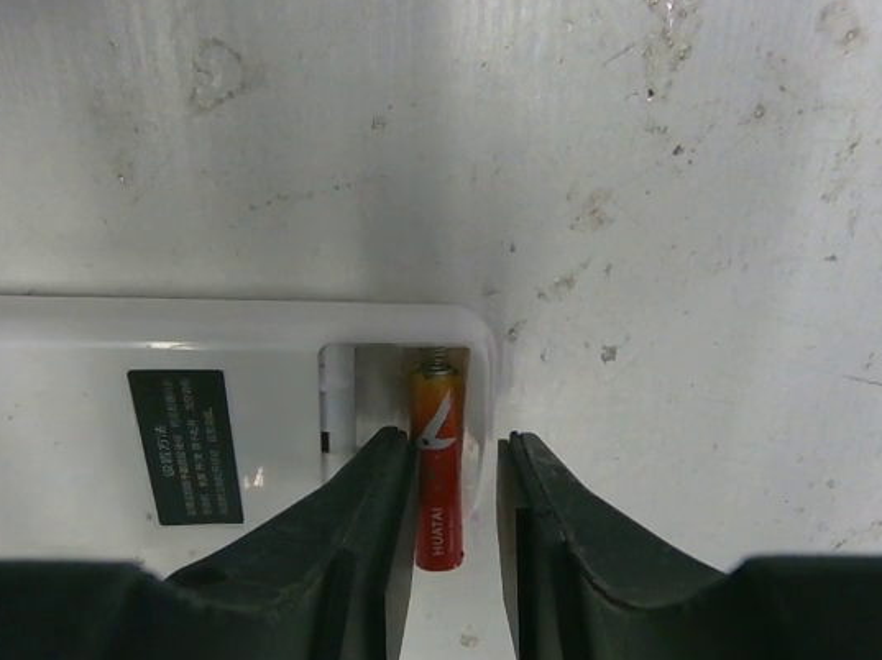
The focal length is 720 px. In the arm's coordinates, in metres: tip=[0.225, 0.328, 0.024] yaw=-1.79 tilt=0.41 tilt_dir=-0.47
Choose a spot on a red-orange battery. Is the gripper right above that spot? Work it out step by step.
Red-orange battery: at (437, 386)
Spot straight below the gripper: (455, 447)
Offset right in the picture ≈ -0.004 m
Offset up in the picture ≈ 0.018 m
Picture right, in the arm's axes = (cos(yaw), sin(yaw)) = (cos(-1.79), sin(-1.79)) = (-0.217, -0.976)
Picture up, in the arm's axes = (-sin(yaw), cos(yaw)) = (0.976, -0.217)
Move = offset right × picture right + offset up × picture up = -0.004 × (-0.217, -0.976) + 0.018 × (0.976, -0.217) = (0.018, 0.000) m
New position = tip + move = (0.225, 0.328) + (0.018, 0.000) = (0.243, 0.328) m
Distance to move = √(0.018² + 0.000²) = 0.018 m
Lined up (within 0.02 m)? 0.018 < 0.02, so yes
